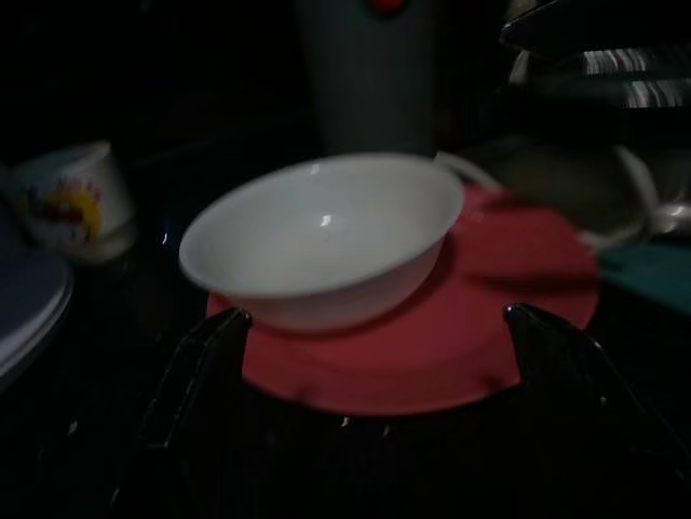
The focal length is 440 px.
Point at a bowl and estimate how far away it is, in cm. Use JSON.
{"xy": [324, 239], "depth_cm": 27.9}
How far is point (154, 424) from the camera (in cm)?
6.6
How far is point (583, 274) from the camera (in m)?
0.229
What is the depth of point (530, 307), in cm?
10.3
